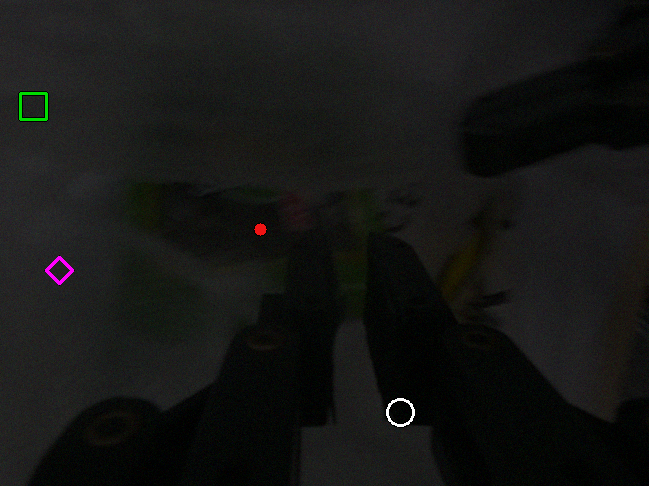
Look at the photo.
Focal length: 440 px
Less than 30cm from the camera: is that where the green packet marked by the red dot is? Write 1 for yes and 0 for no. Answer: 1
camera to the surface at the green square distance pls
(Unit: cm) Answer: 17.7
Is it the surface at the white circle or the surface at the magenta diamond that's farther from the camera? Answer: surface at the magenta diamond
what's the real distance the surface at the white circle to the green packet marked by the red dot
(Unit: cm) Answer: 12.6
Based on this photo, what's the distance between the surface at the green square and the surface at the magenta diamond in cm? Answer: 7.3
